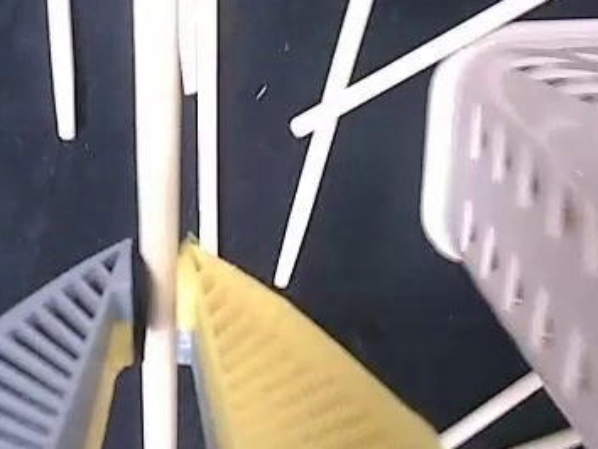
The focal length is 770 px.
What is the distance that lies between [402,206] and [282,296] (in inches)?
1.84

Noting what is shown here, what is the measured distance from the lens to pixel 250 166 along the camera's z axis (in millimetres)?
228

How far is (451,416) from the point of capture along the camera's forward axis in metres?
0.277

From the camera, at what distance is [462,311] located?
0.259 meters

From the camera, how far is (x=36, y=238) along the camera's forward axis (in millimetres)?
229

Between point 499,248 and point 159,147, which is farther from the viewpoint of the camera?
point 499,248

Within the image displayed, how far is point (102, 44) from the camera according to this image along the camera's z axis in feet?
0.678

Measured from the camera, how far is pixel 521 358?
0.885 ft

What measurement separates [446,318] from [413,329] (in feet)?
0.037

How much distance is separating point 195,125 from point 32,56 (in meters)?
0.050

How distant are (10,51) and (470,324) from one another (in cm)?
16.6

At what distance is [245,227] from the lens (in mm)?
236

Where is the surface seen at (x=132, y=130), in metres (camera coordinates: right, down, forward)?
(-0.048, -0.027, 0.218)

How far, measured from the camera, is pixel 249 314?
0.120 meters

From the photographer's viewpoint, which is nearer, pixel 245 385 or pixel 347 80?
pixel 245 385

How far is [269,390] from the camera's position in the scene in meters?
0.103

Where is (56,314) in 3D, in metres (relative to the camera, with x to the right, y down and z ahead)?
(-0.036, 0.014, 0.113)

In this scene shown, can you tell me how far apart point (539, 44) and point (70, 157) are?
136 mm

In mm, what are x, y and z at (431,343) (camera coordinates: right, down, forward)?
(42, 38, 263)

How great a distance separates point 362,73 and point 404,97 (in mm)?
14

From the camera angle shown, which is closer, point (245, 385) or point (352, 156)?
point (245, 385)
